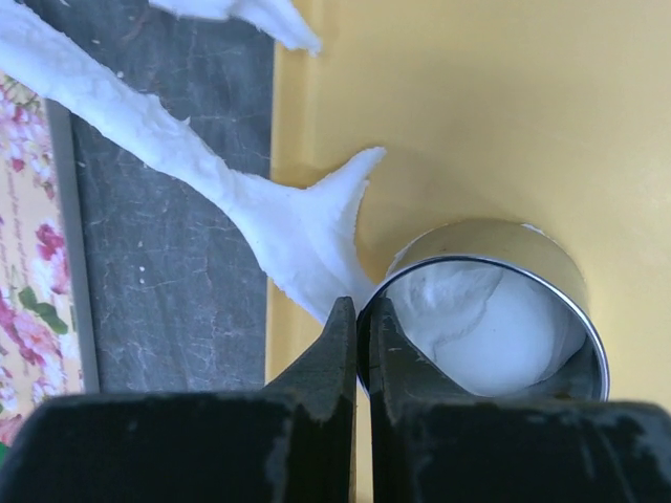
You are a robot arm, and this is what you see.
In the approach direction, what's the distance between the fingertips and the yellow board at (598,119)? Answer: about 2.6 cm
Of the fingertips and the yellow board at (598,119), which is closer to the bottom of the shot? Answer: the fingertips
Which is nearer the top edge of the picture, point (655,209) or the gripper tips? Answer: point (655,209)
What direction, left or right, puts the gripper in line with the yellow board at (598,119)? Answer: right
